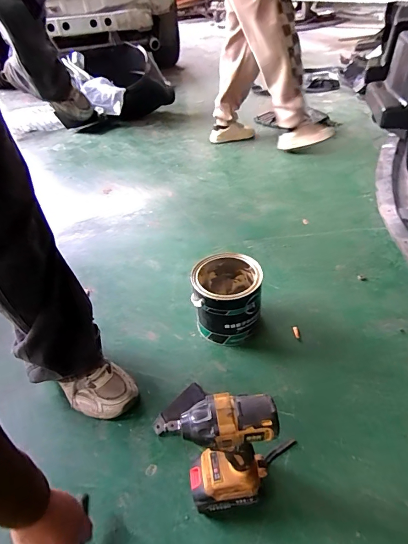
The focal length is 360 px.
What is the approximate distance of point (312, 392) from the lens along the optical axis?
0.747 m

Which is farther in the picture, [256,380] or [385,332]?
[385,332]

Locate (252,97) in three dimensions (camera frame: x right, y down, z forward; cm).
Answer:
(29.1, -104.7, 214.2)

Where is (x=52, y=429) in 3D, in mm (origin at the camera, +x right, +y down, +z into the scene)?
(-296, 307, 697)

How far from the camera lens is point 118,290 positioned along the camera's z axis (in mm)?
1018

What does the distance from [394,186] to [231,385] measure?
0.705 metres

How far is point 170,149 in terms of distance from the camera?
1.785 meters

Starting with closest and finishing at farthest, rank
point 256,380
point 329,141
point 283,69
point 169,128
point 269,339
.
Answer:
1. point 256,380
2. point 269,339
3. point 283,69
4. point 329,141
5. point 169,128

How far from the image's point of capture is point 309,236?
3.796ft

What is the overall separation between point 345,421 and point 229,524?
11.53 inches

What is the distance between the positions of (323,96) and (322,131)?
93.2cm

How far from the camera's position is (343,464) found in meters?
0.636

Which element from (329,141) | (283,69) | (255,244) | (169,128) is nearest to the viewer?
(255,244)

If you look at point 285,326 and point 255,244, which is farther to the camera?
point 255,244

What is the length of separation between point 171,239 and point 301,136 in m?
0.845

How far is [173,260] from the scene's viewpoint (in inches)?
43.30

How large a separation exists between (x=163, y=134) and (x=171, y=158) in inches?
12.84

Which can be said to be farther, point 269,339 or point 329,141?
point 329,141

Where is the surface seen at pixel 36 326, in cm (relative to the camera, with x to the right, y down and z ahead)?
(-30.2, 9.8, 64.3)

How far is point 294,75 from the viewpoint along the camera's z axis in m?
1.444

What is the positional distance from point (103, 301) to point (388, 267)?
80.5cm

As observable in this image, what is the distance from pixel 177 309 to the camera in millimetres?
943

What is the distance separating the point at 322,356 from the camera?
81.5cm
